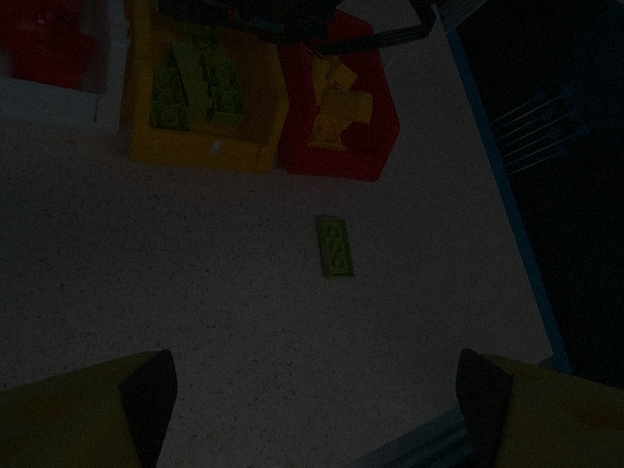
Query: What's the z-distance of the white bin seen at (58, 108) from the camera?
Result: The white bin seen at (58, 108) appears at a camera distance of 25.2 cm.
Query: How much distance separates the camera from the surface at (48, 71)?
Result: From where the picture was taken, the surface at (48, 71) is about 26.3 cm away.
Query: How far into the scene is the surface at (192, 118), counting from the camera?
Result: In this image, the depth of the surface at (192, 118) is roughly 34.1 cm.
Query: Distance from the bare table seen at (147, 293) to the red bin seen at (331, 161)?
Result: The distance separating the red bin seen at (331, 161) and the bare table seen at (147, 293) is roughly 21.4 cm.
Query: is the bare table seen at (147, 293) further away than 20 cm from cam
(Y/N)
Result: Y.
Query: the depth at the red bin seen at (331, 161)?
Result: The distance between the lens and the red bin seen at (331, 161) is 38.9 cm.
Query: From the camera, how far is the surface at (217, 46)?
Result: From where the picture was taken, the surface at (217, 46) is about 37.0 cm away.
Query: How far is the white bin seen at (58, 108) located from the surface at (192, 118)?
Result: As the crow flies, the white bin seen at (58, 108) to the surface at (192, 118) is 11.1 cm.
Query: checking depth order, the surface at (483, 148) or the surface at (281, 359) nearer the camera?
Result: Between the surface at (483, 148) and the surface at (281, 359), the lens is nearest to the surface at (281, 359).
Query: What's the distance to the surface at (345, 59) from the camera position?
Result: The z-distance from the camera to the surface at (345, 59) is 45.5 cm.
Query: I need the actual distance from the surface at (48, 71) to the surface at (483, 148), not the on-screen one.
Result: A string stretched from the surface at (48, 71) to the surface at (483, 148) would measure 64.4 cm.
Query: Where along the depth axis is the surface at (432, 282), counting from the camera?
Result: From the viewpoint of this photo, the surface at (432, 282) is 48.4 cm away.
